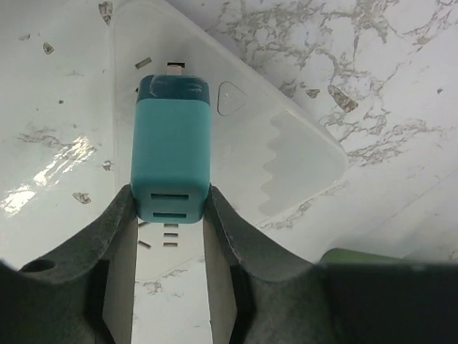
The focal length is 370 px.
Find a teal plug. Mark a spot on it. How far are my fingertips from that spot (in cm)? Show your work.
Where the fingertips would meet: at (170, 194), depth ~ 14.9 cm
Teal plug: at (172, 128), depth ~ 14.5 cm
Forward = object depth - fingertip depth = 14.5 - 14.9 = -0.4 cm
Right of the fingertips ~ 0.1 cm
Down from the fingertips ~ -2.6 cm
Distance = sqrt(forward**2 + right**2 + down**2) = sqrt((-0.4)**2 + 0.1**2 + (-2.6)**2) = 2.6 cm
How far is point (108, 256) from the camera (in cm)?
8.0
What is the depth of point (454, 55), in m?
0.229
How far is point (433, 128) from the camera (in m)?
0.249
